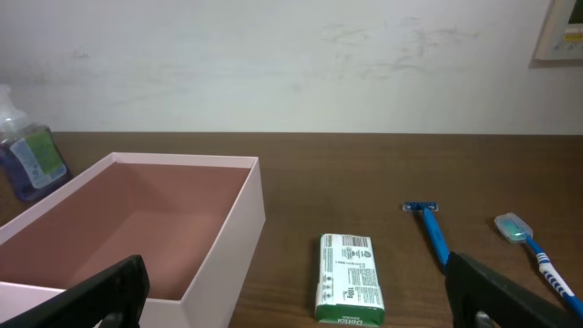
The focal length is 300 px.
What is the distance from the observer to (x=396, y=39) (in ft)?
1.720

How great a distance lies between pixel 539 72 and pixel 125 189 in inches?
27.66

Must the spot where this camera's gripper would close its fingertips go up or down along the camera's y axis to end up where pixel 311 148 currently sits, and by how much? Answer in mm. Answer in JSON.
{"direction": "up", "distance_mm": 61}

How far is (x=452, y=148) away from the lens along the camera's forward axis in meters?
0.541

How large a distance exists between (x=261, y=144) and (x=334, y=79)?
190 mm

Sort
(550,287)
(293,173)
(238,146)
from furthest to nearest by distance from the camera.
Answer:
(238,146) > (293,173) > (550,287)

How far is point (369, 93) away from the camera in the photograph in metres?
0.578

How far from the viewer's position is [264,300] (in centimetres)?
28.1

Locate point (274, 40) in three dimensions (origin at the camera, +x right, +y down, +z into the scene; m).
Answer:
(-0.027, -0.229, 0.553)

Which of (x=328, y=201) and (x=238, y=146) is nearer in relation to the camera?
(x=328, y=201)

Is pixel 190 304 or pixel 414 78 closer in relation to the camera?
pixel 190 304

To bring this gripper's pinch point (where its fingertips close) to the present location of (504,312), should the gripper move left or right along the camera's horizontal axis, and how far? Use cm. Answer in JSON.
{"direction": "right", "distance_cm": 5.1}

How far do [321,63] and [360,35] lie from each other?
0.084 metres

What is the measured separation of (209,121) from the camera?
652mm

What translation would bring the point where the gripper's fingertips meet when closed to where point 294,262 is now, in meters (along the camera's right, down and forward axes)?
(0.006, 0.073, 0.225)

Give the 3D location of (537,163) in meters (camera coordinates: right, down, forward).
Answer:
(0.407, 0.001, 0.478)

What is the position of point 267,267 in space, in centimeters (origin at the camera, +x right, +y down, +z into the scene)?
(-2.3, 11.2, 31.7)

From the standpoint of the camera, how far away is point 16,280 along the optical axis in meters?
0.258

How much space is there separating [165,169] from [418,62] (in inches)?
18.42

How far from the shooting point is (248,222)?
1.011 feet

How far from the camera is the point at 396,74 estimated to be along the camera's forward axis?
21.77 inches

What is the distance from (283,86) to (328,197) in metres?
0.272

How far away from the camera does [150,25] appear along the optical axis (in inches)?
22.30

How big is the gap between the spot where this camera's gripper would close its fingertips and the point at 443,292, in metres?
0.251

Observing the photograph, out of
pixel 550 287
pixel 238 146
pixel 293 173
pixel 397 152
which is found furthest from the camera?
pixel 238 146

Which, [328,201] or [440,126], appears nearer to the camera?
[328,201]

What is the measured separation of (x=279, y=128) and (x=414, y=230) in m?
0.366
